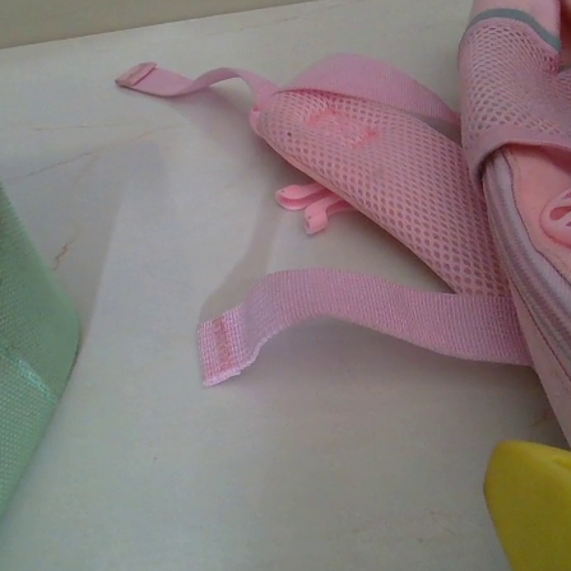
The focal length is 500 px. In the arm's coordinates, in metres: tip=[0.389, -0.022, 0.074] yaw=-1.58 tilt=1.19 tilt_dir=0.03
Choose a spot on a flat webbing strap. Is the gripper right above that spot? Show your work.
Flat webbing strap: at (362, 314)
Spot straight below the gripper: (252, 555)
Gap right in the image ~ 0.039 m
Gap up in the image ~ 0.066 m
Image right, in the arm's axes = (cos(yaw), sin(yaw)) = (cos(-1.58), sin(-1.58)) = (-0.009, -1.000)
Image up, in the arm's axes = (-sin(yaw), cos(yaw)) = (1.000, -0.009)
Move = gap right * image right + gap up * image up = 0.039 * (-0.009, -1.000) + 0.066 * (1.000, -0.009) = (0.066, -0.040) m
New position = tip + move = (0.389, -0.022) + (0.066, -0.040) = (0.455, -0.062) m
Length of the move = sqrt(0.066**2 + (-0.040)**2) = 0.077 m
Lined up (within 0.02 m)? 0.077 >= 0.02, so no
